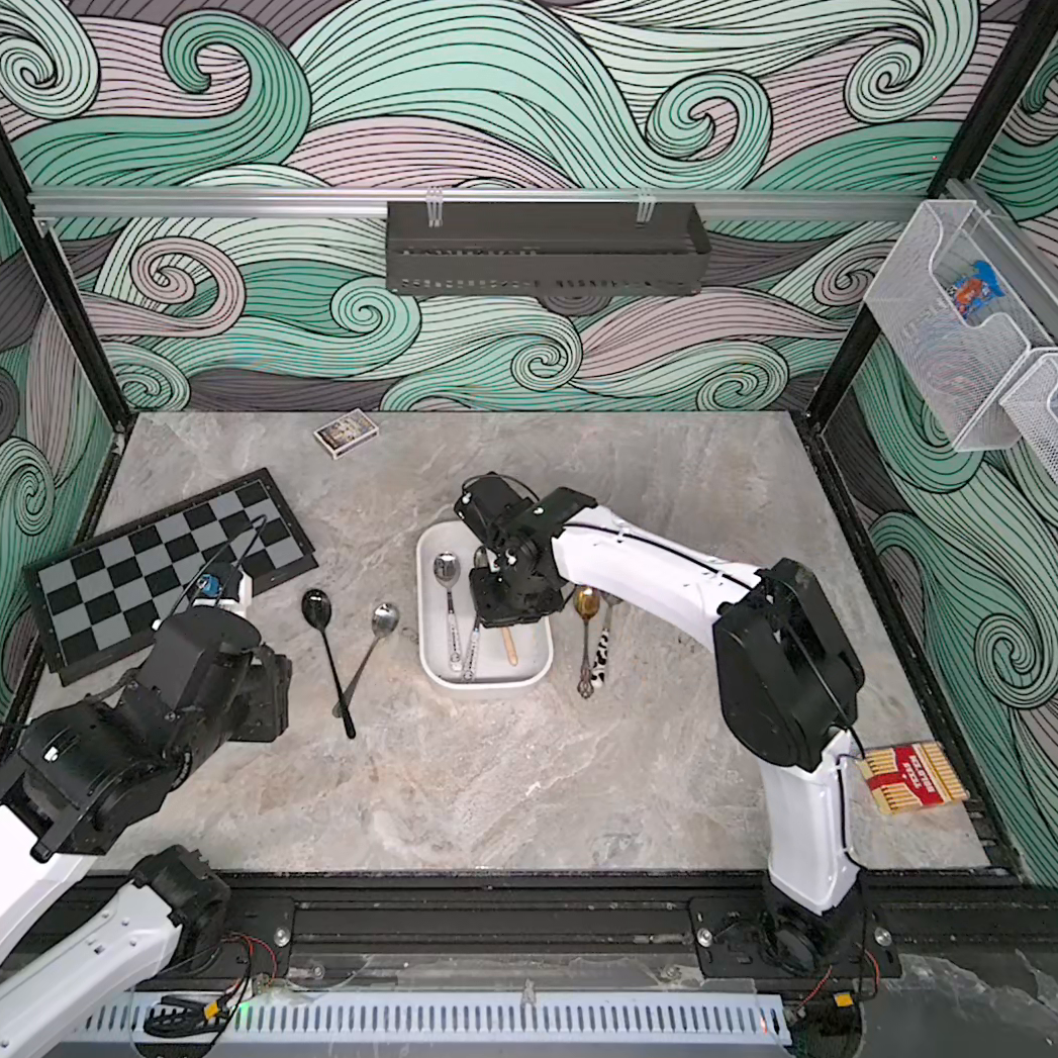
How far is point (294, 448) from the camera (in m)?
1.19
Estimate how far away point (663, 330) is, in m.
1.16
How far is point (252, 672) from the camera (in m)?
0.61
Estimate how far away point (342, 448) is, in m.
1.17
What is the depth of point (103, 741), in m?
0.46
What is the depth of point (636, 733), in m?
0.89
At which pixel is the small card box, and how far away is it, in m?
(343, 434), 1.191 m
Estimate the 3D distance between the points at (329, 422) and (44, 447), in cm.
42.0
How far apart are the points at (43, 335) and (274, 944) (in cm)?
84.7
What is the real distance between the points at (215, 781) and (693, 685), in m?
0.60
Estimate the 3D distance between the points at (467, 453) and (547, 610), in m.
0.41
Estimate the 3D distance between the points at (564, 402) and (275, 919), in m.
0.86
